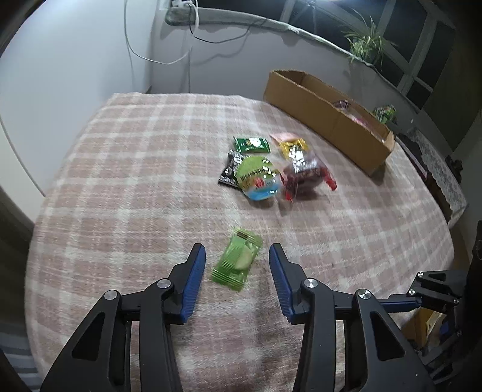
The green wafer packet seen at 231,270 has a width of two centimetres.
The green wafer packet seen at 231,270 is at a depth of thirteen centimetres.
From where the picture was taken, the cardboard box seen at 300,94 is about twenty-six centimetres away.
